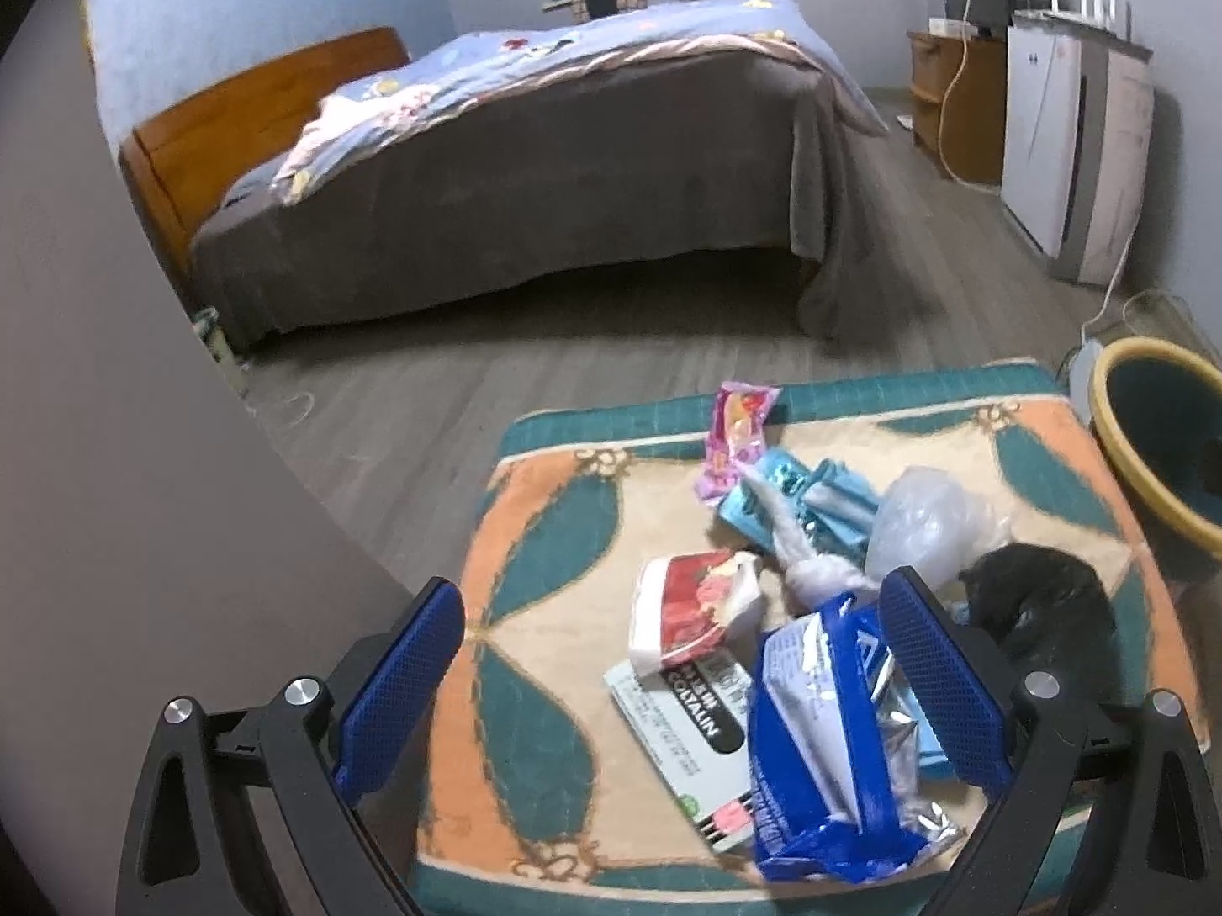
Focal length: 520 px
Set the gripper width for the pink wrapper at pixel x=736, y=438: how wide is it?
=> About 4.3 cm.
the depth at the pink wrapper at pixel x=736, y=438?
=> About 37.9 cm.
